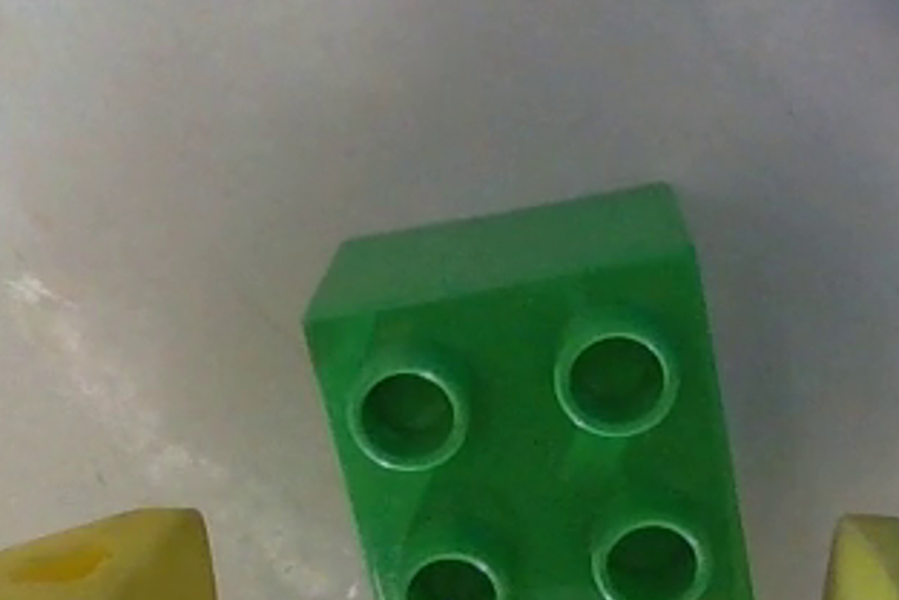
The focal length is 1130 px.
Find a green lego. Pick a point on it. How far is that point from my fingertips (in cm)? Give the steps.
Where the fingertips would meet: pixel (522, 564), depth ≈ 9.4 cm
Green lego: pixel (515, 363), depth ≈ 8.7 cm
Forward = object depth - fingertip depth = 8.7 - 9.4 = -0.7 cm
Right of the fingertips ≈ -0.1 cm
Down from the fingertips ≈ -1.8 cm
Distance = sqrt(forward^2 + right^2 + down^2) = sqrt((-0.7)^2 + (-0.1)^2 + (-1.8)^2) = 1.9 cm
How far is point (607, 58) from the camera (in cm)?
10.2
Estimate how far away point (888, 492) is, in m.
0.11
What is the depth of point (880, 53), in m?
0.10
